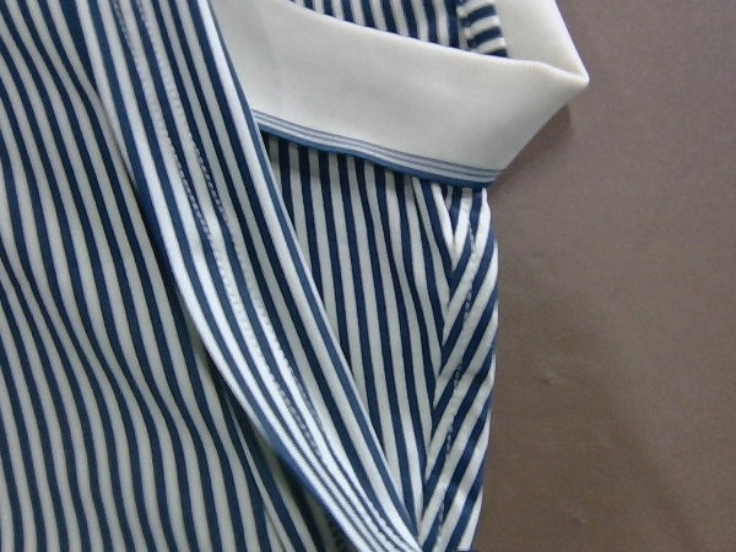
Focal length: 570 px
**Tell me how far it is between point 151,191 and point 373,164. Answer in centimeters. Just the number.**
6.5

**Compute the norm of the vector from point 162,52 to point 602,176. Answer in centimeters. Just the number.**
13.7

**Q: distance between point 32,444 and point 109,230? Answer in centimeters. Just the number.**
6.7

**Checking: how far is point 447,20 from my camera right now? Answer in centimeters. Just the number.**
17.5

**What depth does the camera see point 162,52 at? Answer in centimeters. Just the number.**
16.6

